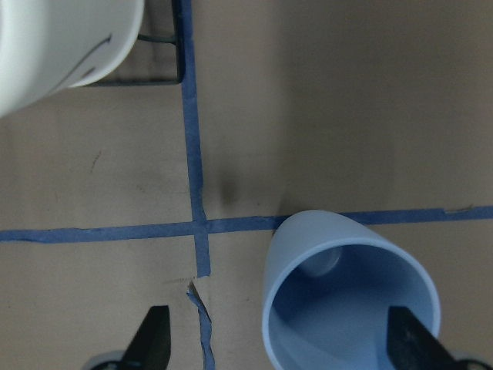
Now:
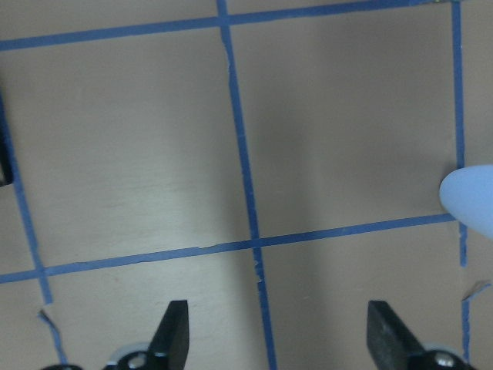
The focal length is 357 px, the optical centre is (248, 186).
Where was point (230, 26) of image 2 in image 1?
out of view
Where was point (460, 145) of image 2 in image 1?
out of view
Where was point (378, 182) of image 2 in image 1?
out of view
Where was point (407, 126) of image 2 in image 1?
out of view
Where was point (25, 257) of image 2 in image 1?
[182, 200]
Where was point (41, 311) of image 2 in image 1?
[194, 286]
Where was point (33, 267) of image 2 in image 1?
[191, 219]
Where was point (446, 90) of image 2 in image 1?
out of view
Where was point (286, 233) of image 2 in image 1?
out of view
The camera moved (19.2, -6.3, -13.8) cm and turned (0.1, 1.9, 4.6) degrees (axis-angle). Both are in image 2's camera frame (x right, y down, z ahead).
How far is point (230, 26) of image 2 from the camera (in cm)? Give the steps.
Same point in image 1: out of view, so can't triangulate
Depth by eye: about 36.5 cm
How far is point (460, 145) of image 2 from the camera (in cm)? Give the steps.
Same point in image 1: out of view, so can't triangulate
Depth by eye: about 40.0 cm
